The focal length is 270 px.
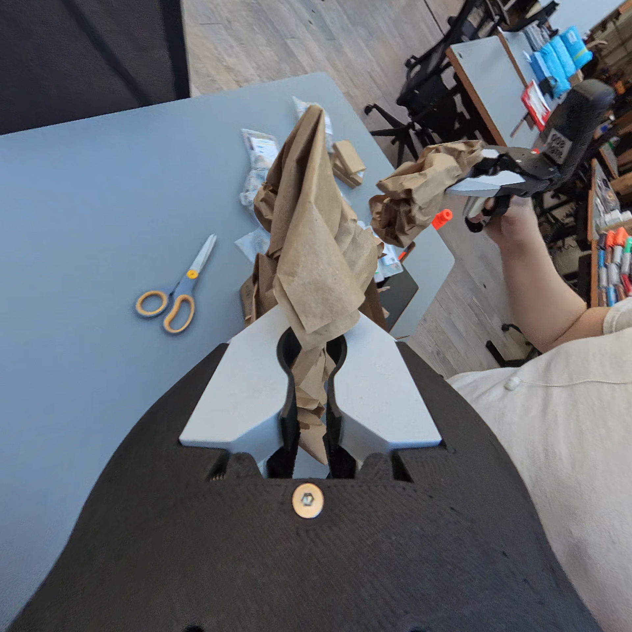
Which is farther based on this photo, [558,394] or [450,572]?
[558,394]

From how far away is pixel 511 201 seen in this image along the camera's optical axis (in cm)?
36.4

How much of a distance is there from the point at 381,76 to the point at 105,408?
11.307 feet

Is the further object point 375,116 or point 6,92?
point 375,116

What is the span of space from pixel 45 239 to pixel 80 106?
34.3 cm

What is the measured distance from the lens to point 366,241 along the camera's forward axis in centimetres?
13.2

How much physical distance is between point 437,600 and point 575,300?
0.59 metres

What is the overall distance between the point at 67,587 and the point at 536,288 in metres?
0.58

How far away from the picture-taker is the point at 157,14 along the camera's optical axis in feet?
1.70

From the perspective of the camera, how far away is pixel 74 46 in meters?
0.46

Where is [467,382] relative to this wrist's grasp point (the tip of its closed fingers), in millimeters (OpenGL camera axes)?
(254, -125, -289)

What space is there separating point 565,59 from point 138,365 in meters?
4.35

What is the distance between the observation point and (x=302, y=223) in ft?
0.26

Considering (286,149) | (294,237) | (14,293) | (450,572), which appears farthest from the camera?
(14,293)

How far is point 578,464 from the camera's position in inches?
10.62

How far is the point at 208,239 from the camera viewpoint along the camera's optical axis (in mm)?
492

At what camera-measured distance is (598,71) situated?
4345 mm

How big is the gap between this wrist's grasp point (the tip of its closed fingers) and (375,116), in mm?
2843

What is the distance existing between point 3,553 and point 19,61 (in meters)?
0.70

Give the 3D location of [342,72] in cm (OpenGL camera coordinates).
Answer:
(22.4, 205.8, -224.1)

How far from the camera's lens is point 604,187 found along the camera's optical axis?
3309 mm

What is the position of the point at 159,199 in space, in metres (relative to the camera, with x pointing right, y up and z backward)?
(-0.280, 0.208, -0.475)

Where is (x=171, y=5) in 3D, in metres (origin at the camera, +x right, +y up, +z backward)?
(-0.285, 0.611, -0.521)

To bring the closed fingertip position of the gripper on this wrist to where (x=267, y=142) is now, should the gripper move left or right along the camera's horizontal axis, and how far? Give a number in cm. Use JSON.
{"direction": "left", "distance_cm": 11.4}

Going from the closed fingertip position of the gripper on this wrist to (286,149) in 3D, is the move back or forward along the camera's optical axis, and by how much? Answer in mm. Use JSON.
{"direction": "back", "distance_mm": 37}

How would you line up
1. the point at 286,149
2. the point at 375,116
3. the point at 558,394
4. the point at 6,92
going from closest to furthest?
the point at 286,149, the point at 558,394, the point at 6,92, the point at 375,116

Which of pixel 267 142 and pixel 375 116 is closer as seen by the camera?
pixel 267 142
